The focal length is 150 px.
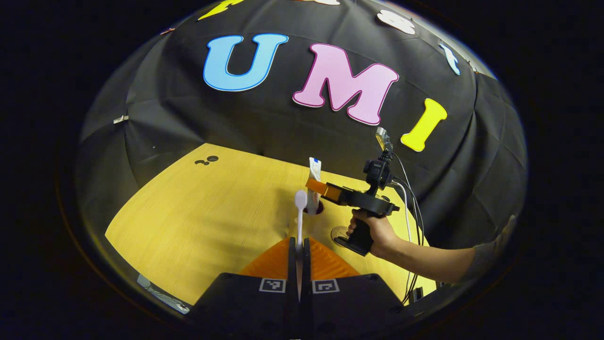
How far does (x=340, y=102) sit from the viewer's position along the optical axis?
50.1cm

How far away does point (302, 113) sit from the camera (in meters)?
0.546

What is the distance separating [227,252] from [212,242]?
51 millimetres

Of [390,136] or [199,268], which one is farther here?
[390,136]

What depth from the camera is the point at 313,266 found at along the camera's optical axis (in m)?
0.087

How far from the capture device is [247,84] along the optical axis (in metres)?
0.446

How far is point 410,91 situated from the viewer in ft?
1.373

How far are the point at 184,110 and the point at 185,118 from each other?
4.7 centimetres

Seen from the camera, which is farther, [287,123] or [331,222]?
[287,123]

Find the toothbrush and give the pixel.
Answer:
(299,208)

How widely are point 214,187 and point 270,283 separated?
487 millimetres

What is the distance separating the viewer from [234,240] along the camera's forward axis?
318 millimetres

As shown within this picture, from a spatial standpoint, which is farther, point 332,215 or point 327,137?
point 327,137

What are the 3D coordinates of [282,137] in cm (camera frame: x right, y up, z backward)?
(-8.1, 17.7, -62.8)

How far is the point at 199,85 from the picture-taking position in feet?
1.391

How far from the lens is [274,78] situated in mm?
443

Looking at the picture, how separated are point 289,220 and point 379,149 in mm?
529

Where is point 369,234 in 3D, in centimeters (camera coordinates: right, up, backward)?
(15.8, -15.9, -29.7)
